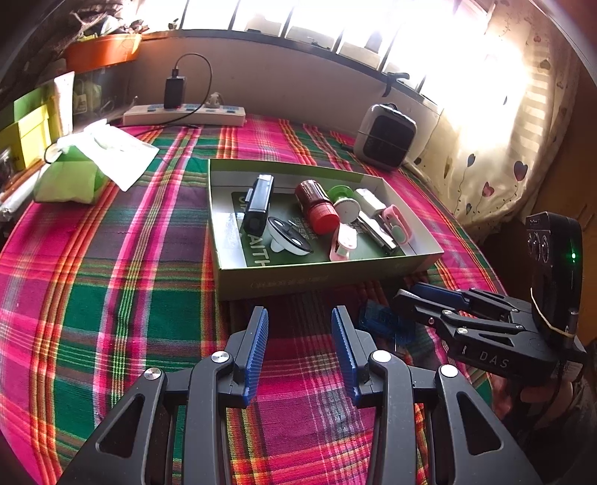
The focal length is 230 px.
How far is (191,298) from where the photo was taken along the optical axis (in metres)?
0.148

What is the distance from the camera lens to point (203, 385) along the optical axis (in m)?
0.062

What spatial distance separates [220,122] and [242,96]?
185mm

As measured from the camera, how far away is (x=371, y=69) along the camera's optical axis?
1.478ft

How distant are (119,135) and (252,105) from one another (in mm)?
393

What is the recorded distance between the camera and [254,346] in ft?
0.280

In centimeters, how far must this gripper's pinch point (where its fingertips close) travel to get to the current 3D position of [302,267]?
3.2

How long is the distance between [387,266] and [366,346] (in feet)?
0.403

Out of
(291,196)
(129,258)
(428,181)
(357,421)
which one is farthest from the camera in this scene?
(428,181)

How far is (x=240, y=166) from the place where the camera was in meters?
0.231

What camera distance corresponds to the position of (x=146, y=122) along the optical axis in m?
0.315

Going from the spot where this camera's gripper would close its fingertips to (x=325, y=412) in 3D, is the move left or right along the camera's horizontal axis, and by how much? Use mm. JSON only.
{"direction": "right", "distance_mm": 18}

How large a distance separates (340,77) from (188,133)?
42.2 cm

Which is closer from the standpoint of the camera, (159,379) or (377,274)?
(159,379)

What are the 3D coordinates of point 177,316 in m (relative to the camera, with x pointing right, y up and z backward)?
(-0.081, -0.042, -0.135)

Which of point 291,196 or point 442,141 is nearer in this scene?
point 291,196

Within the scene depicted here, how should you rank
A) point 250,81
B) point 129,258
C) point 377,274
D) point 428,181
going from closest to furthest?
1. point 129,258
2. point 377,274
3. point 250,81
4. point 428,181

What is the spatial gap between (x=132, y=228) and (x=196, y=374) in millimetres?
165

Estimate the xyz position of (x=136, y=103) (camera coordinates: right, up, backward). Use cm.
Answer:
(-44.6, 41.6, -41.5)

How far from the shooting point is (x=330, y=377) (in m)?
0.139

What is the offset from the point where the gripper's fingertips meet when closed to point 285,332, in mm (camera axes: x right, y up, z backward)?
(-8, -20, -22)

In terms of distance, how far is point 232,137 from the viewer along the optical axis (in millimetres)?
345

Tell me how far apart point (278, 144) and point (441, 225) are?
1.107 feet

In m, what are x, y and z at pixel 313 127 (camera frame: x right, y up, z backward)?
(0.039, 0.321, -0.522)

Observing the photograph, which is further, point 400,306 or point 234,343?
point 400,306

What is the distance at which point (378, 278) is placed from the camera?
0.209 meters

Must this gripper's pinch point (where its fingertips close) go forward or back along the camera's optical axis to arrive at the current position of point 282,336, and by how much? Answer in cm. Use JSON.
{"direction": "forward", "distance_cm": 2.0}
